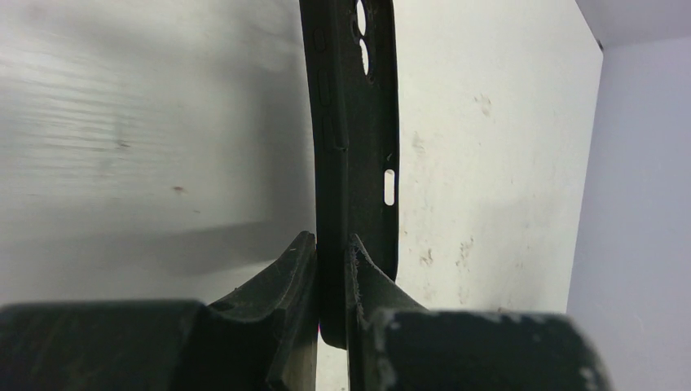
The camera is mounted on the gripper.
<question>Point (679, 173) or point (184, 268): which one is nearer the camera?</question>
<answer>That would be point (184, 268).</answer>
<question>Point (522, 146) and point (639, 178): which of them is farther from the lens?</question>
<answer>Probably point (639, 178).</answer>
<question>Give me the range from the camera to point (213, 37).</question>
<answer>That's 147 millimetres.</answer>
